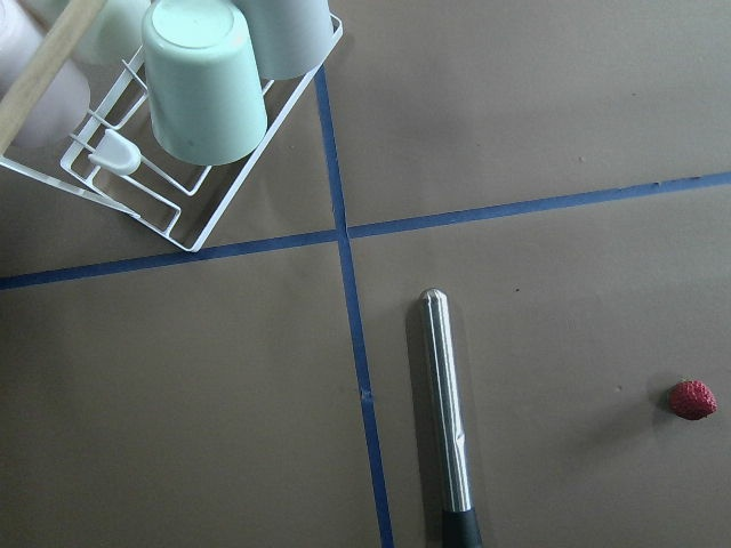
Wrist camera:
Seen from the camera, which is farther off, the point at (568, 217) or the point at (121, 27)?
My answer is the point at (568, 217).
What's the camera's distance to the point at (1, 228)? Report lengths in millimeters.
The depth is 436 millimeters.
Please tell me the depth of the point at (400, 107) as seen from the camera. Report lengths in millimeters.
Around 441 millimeters.
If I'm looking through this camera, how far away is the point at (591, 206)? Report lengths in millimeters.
Maybe 438 millimeters.
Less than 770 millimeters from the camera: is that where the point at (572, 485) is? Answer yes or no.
Yes
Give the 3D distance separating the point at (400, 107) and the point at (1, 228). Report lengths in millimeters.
About 344 millimeters.
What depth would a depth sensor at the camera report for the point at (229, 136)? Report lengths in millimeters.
It's roughly 331 millimeters from the lens.
